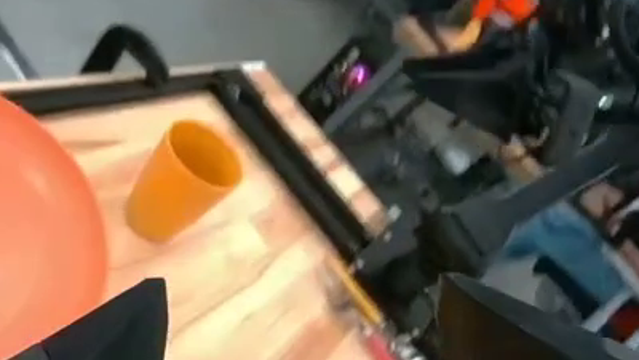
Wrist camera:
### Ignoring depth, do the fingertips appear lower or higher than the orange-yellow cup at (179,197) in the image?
lower

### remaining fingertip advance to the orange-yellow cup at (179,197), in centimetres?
32.1

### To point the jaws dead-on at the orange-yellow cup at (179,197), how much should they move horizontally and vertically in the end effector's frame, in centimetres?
left by 7.5 / down by 8.6

